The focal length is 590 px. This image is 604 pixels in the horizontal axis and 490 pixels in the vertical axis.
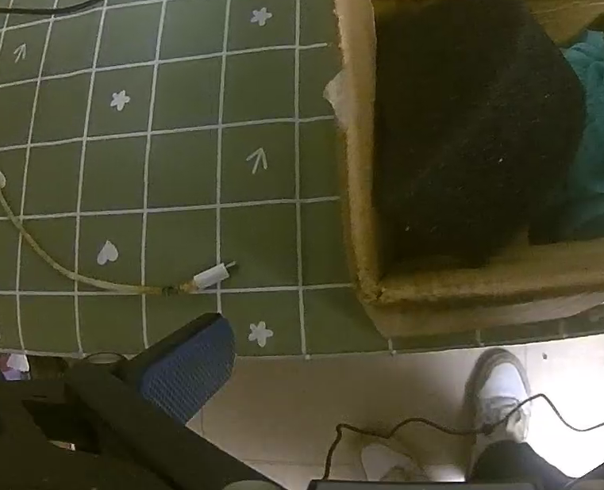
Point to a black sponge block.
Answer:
(468, 125)

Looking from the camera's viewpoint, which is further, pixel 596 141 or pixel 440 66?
pixel 596 141

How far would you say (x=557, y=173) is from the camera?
0.181 metres

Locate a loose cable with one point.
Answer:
[23, 231]

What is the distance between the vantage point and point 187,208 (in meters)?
0.354

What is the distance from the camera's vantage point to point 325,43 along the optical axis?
35.8cm

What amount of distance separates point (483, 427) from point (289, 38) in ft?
2.605

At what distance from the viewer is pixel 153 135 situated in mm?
366

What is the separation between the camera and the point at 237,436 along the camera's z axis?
1.080m

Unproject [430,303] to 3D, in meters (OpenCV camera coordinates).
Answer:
(0.036, 0.017, 0.163)

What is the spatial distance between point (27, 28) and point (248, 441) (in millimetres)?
862

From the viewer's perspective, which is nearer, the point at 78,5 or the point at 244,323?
the point at 244,323

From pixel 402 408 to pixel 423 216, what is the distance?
91.9 cm

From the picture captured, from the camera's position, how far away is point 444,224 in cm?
17.6

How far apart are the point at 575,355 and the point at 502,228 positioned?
3.114 feet

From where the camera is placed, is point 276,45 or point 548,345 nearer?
point 276,45

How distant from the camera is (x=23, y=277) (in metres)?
0.366

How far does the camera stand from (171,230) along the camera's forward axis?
0.353 metres

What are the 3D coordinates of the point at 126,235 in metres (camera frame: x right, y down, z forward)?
(-0.110, -0.004, 0.358)
